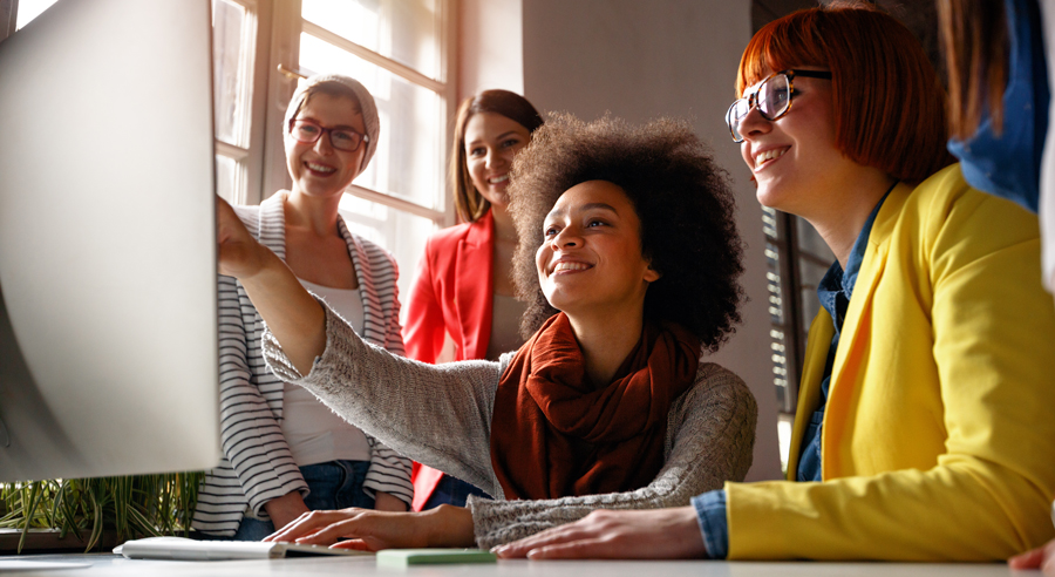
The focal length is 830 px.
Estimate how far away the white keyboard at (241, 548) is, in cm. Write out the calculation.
Edges: (113, 552), (365, 552)
Real span ≈ 26.4 cm
Apparent span = 365 - 113 = 252 px
Distance = focal length × real span / apparent span = 830 × 26.4 / 252 = 87.0 cm
